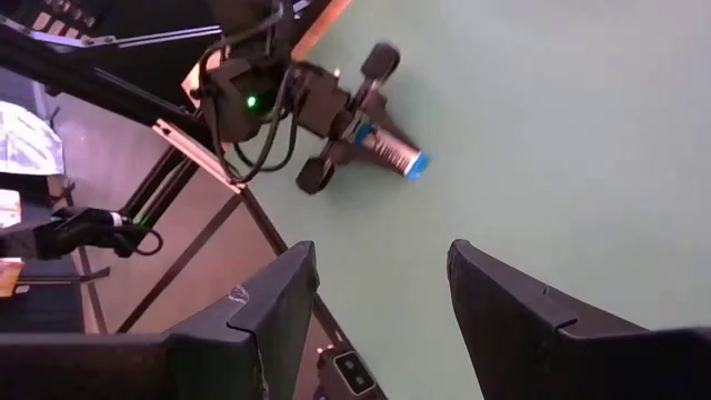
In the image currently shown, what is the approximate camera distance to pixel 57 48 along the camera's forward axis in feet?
1.335

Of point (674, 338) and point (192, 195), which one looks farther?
point (192, 195)

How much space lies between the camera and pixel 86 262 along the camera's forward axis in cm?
231.6

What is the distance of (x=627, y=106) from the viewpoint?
33.2cm

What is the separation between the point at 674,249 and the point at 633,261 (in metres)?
0.030

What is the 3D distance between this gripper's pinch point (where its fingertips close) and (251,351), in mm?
61

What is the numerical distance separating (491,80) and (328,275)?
297 mm

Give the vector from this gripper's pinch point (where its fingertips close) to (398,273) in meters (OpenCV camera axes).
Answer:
(0.038, 0.064, 0.297)

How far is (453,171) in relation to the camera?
400 millimetres

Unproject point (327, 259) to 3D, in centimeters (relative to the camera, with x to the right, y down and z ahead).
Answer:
(-3.5, 7.5, 45.6)

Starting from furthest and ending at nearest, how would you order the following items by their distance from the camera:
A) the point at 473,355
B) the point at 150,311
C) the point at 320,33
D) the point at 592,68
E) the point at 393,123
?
the point at 150,311
the point at 320,33
the point at 393,123
the point at 592,68
the point at 473,355

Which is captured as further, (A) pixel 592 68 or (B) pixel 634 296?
(A) pixel 592 68

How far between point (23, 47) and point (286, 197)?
331 mm

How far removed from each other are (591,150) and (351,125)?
0.231m

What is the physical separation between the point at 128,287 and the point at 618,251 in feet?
7.574

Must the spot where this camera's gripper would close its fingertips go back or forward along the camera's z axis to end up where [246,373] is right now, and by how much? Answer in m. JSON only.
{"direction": "back", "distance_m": 0.057}

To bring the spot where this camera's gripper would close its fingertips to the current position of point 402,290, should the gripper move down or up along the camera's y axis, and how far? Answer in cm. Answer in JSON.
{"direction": "down", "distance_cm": 8.1}

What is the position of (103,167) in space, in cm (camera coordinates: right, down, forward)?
(-172.4, -22.6, 246.1)

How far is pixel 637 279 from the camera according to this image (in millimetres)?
301

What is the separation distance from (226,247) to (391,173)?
143.6 cm

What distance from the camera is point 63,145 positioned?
9.469 feet

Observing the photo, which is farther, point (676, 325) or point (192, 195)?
point (192, 195)

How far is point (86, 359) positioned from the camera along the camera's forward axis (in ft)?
0.110

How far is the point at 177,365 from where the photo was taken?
35mm

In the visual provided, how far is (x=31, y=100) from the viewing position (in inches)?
123.16

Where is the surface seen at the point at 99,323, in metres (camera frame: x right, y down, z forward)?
(-1.464, 0.710, 2.050)

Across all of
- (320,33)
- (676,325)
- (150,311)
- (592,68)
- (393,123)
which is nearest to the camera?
(676,325)
